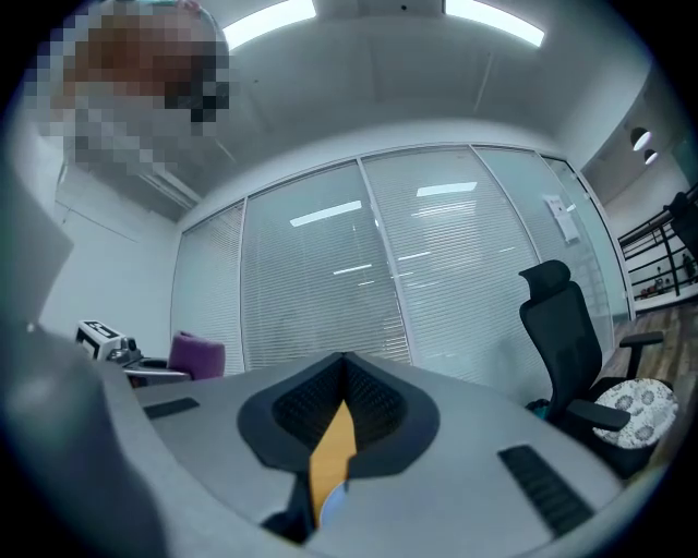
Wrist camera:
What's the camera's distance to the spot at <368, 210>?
Roughly 1096 millimeters.
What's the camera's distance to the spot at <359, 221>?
Roughly 1084 millimeters.
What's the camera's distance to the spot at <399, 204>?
Roughly 1064 millimeters.
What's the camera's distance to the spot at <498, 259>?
Roughly 846 millimeters.
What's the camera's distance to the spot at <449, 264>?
Roughly 903 millimeters.
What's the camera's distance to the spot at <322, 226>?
Roughly 1127 millimeters.
